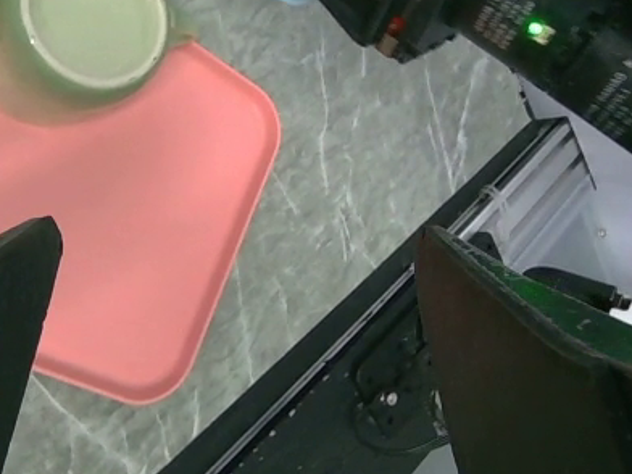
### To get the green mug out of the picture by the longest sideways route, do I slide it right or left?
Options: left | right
right

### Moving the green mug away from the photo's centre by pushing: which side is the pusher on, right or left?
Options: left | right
right

